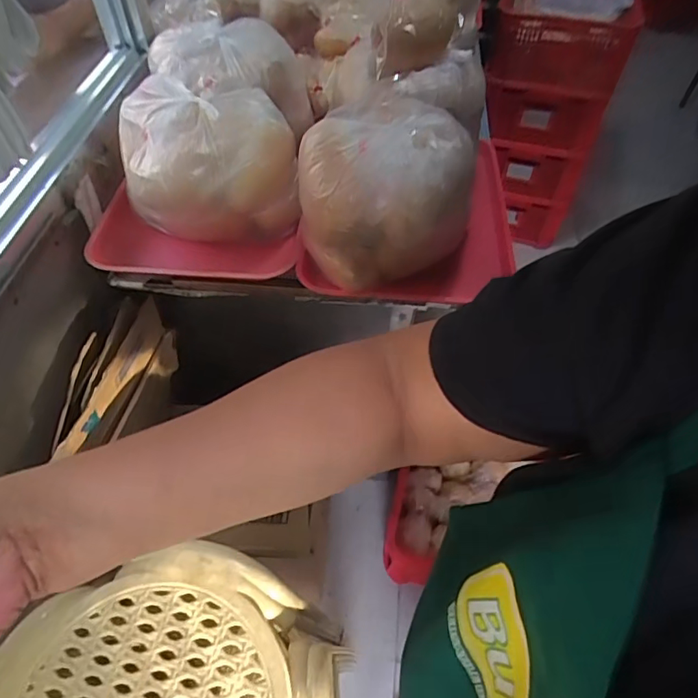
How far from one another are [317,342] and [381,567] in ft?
1.770

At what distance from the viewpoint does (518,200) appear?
1717mm

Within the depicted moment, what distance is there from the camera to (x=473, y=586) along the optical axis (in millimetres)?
258

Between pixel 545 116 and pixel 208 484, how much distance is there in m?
1.569

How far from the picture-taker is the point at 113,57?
890 millimetres

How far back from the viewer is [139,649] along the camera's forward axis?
1.611 ft

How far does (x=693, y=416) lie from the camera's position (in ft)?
0.627

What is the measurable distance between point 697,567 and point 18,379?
0.748 meters

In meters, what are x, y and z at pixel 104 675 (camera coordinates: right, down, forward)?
(-0.227, 0.303, 0.478)

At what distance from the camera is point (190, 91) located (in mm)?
648

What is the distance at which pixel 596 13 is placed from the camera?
1.656 meters

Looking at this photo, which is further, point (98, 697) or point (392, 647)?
point (392, 647)

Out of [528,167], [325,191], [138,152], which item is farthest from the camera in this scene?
[528,167]

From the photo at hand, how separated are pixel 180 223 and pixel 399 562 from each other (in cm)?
81.3

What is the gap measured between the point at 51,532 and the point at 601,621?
0.223 meters

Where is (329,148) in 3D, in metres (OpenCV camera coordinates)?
(-0.022, -0.233, 0.598)

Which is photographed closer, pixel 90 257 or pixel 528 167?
pixel 90 257

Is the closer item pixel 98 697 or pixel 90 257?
pixel 98 697

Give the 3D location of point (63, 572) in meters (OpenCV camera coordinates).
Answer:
(-0.129, 0.101, 0.232)

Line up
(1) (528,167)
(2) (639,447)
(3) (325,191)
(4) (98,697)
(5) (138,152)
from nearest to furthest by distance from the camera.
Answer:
1. (2) (639,447)
2. (4) (98,697)
3. (3) (325,191)
4. (5) (138,152)
5. (1) (528,167)

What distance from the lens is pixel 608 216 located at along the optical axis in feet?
7.807

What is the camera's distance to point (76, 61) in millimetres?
1136

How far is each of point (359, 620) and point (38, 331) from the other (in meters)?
0.863
